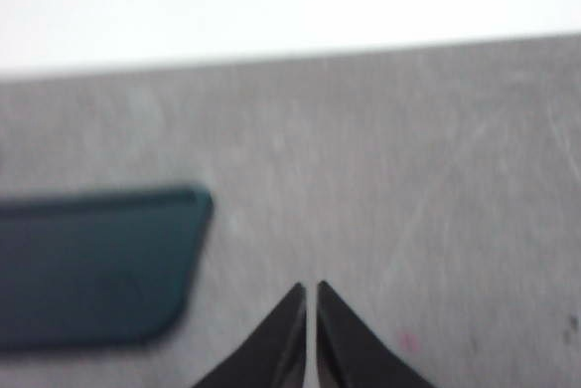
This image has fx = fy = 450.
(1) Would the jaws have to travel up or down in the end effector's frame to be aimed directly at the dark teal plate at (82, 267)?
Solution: down
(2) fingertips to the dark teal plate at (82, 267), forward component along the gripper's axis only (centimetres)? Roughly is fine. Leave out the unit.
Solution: 18
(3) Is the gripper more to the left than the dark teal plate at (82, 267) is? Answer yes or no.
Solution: No.
